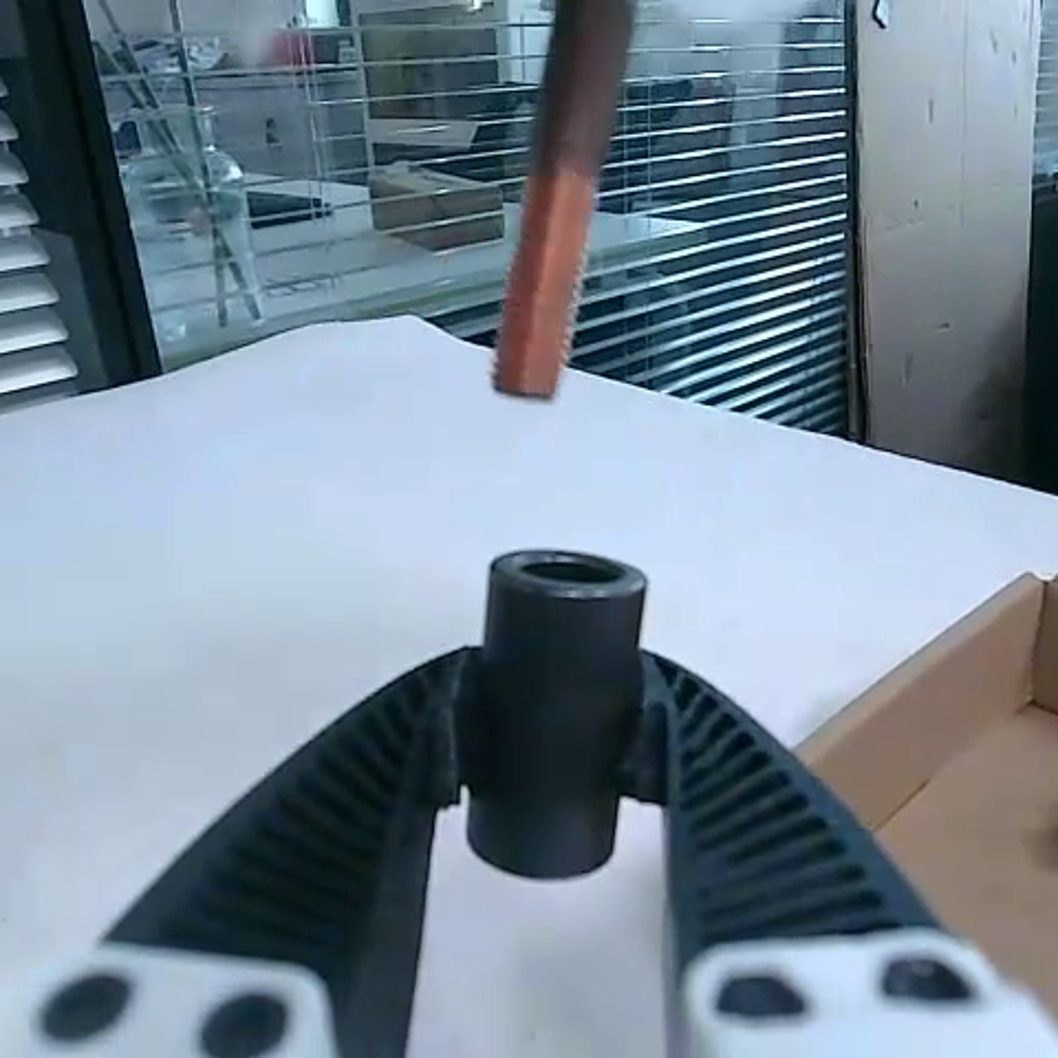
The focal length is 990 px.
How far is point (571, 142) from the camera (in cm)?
11.5
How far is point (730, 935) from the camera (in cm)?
8.4
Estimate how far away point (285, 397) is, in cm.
55.1
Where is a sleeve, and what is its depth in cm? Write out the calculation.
Pixel: (552, 715)
Edge pixels: (543, 552), (564, 878)
Size in the image = sqrt((564 - 543)**2 + (878 - 552)**2) = 327 px
Physical size ~ 4.1 cm
Depth = focal length * physical size / size in the image = 990 * 4.1 / 327 = 12.4 cm
